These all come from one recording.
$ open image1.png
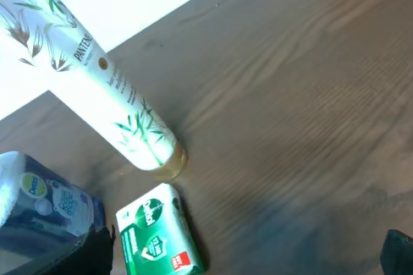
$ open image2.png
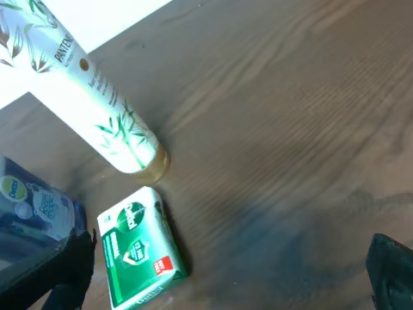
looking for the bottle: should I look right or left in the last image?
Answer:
Left.
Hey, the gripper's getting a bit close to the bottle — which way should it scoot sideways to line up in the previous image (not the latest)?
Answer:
Left.
